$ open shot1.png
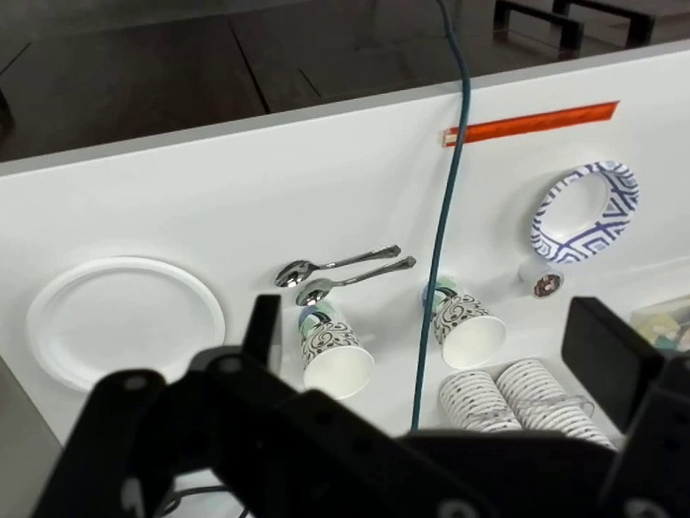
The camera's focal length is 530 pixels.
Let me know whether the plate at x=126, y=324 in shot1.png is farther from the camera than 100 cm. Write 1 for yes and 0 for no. 0
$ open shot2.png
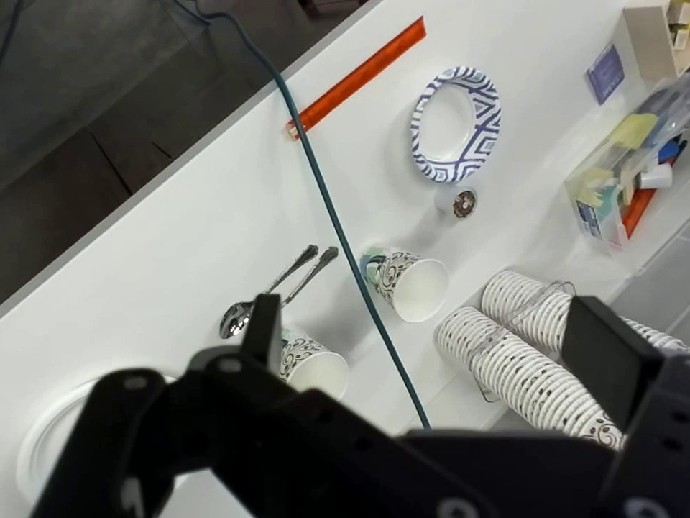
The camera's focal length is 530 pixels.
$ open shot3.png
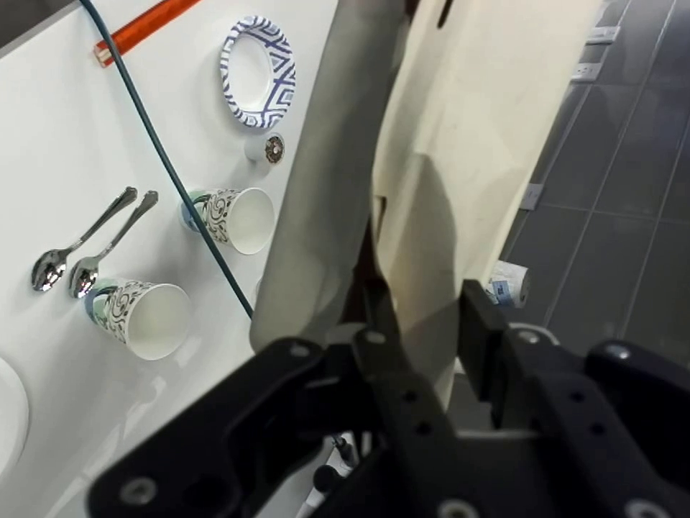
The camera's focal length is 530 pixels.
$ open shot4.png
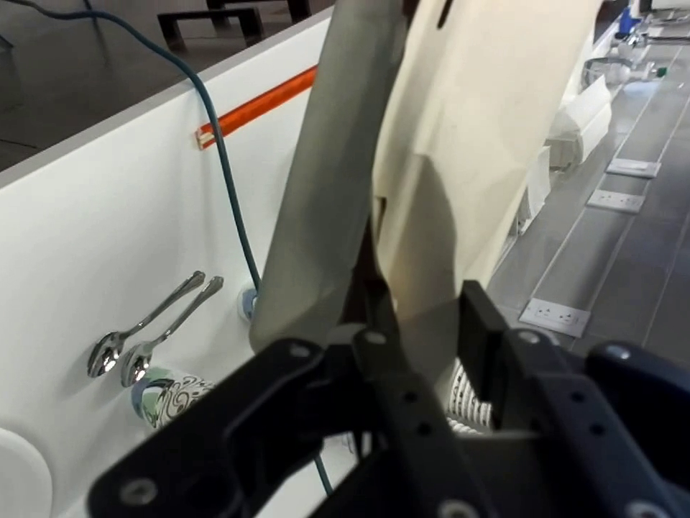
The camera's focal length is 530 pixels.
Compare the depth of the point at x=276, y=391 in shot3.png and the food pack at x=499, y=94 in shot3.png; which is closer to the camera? the point at x=276, y=391 in shot3.png
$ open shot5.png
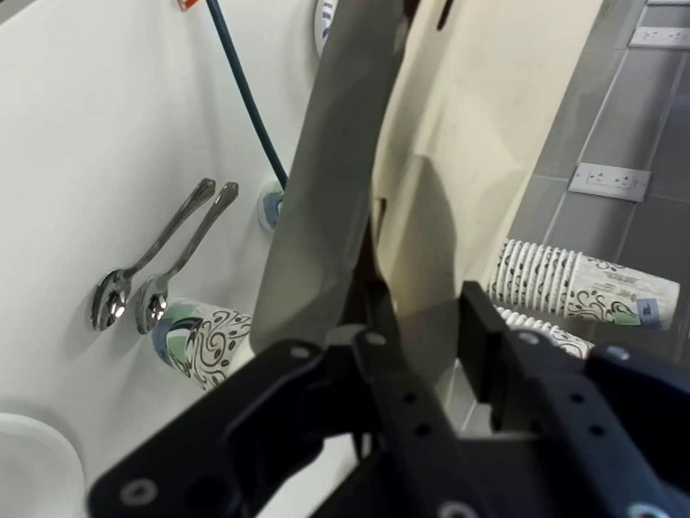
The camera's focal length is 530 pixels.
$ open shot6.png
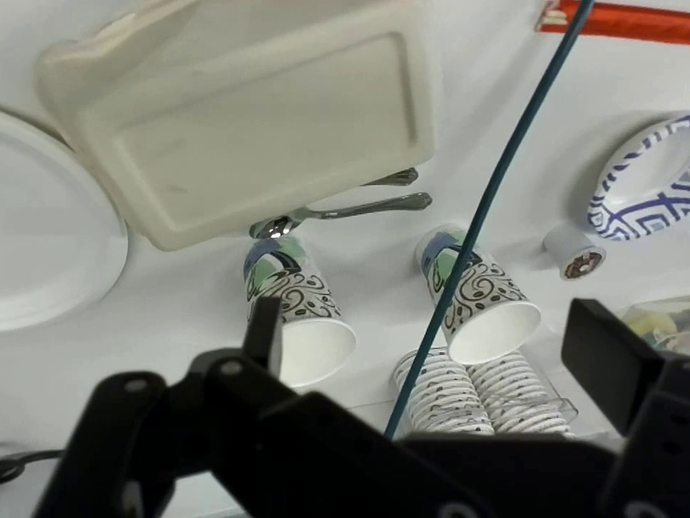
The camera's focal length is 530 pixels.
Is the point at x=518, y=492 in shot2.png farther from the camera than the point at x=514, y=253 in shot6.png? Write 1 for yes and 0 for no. 0
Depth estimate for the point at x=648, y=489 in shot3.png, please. 7.4 cm
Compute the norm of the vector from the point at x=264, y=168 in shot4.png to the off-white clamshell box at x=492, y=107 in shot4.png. 52.5 cm
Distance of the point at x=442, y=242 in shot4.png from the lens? 15.6 cm
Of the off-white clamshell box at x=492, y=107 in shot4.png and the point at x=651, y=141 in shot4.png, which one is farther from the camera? the point at x=651, y=141 in shot4.png
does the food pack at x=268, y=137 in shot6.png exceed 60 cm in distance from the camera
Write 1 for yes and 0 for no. 0
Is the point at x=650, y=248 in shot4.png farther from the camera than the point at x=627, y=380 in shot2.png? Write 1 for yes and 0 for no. 1
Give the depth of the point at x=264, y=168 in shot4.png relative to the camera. 65.4 cm
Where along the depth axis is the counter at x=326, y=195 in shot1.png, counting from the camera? 61.6 cm
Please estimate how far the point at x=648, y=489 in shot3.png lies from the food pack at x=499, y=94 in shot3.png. 11.3 cm
